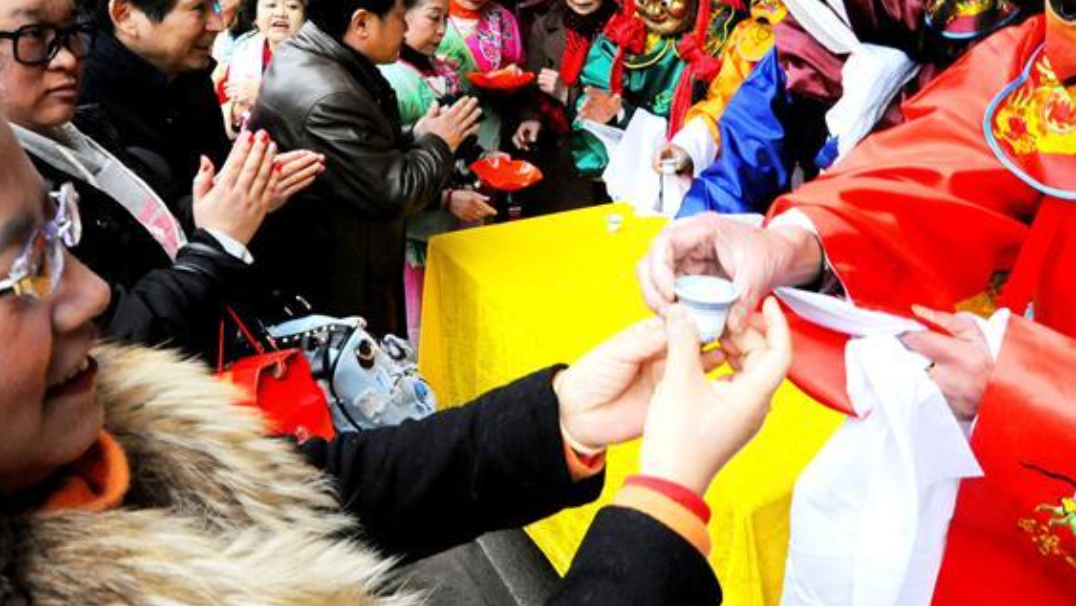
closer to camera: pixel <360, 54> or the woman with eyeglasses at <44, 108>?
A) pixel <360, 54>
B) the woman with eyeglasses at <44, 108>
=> B
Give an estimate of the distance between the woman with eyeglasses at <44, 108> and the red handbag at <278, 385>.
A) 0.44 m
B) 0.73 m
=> A
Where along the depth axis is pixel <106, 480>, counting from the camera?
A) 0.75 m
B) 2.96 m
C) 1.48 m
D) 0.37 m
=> A
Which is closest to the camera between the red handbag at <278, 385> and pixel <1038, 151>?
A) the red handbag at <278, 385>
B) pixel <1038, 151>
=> B
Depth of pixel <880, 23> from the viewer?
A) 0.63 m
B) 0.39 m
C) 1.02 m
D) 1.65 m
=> D
